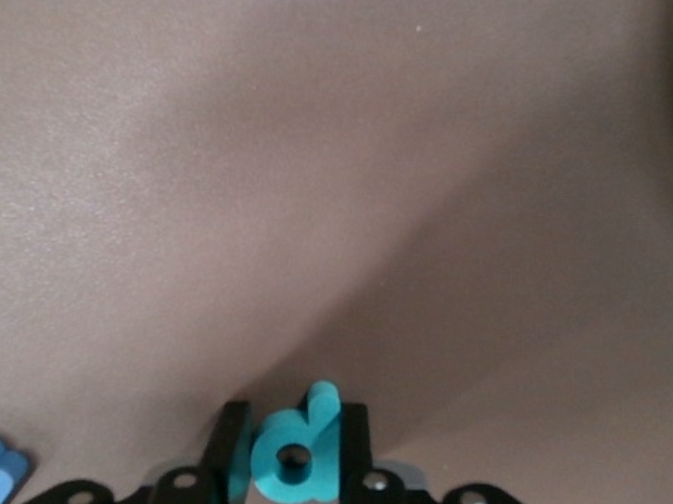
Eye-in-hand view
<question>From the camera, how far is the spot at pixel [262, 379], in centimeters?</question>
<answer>That's 15.9 cm.</answer>
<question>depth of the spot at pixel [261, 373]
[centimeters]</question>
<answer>It's roughly 15.8 cm from the lens.</answer>
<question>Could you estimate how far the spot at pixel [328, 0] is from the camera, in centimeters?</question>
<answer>Roughly 14.1 cm from the viewpoint.</answer>
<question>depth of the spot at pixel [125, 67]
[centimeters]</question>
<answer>Roughly 14.1 cm from the viewpoint.</answer>
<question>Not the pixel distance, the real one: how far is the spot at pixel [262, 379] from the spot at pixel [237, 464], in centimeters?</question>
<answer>~2.5 cm</answer>
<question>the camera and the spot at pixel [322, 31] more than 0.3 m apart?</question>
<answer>No</answer>
